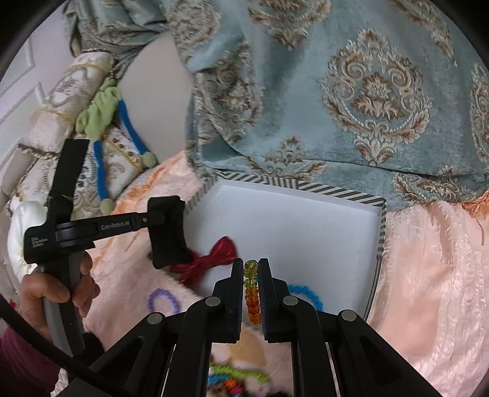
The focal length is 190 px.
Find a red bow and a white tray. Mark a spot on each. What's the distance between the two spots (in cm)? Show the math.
Red bow: pixel (211, 256), depth ≈ 27.6 cm
White tray: pixel (293, 220), depth ≈ 29.5 cm
Difference in the image plane ≈ 13.9 cm
Depth difference = 29.5 - 27.6 = 1.9 cm
Total distance = sqrt(difference in the image plane^2 + depth difference^2) = sqrt(13.9^2 + 1.9^2) = 14.0 cm
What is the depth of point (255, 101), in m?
0.336
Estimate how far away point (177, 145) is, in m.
0.638
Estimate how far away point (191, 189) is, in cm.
45.9
